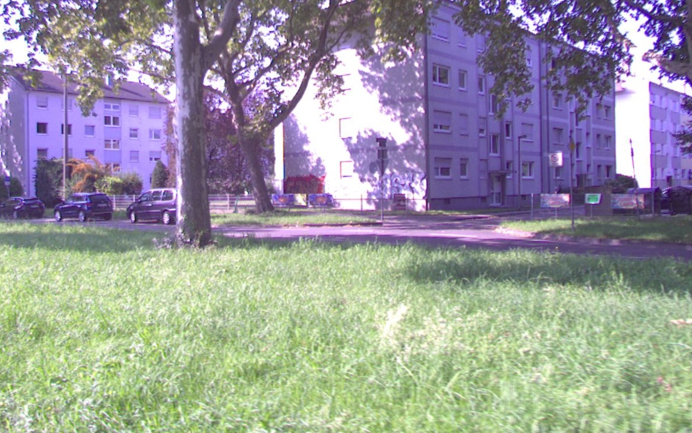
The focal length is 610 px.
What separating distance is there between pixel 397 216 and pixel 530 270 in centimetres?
2382

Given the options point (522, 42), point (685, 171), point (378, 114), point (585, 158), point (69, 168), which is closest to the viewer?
point (522, 42)

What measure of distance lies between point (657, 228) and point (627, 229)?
78 centimetres

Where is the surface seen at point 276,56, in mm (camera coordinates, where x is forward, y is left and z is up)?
(28688, 3349, 7392)

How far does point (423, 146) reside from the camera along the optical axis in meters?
35.9

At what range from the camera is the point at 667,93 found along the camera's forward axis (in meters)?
76.6

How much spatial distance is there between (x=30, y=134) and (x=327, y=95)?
4097cm

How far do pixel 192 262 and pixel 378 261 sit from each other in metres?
2.74

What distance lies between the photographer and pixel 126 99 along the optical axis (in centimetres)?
7231

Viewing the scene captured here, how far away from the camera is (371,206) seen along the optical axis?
3853cm

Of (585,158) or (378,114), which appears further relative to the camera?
(585,158)

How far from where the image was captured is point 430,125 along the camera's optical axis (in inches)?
1426

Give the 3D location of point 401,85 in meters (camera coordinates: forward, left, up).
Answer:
(36.64, -3.27, 7.64)

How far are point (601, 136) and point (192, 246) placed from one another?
53.7 metres

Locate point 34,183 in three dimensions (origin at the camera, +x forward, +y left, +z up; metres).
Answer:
(52.20, 27.31, 2.76)

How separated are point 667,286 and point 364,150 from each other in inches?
1262

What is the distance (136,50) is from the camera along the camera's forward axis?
3256 centimetres

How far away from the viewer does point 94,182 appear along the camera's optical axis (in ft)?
164

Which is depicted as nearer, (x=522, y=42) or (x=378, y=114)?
(x=522, y=42)

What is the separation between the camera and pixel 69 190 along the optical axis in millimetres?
49475

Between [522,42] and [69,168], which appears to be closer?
[522,42]

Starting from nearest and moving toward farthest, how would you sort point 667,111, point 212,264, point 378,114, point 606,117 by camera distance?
point 212,264, point 378,114, point 606,117, point 667,111

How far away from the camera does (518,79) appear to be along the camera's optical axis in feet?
83.2
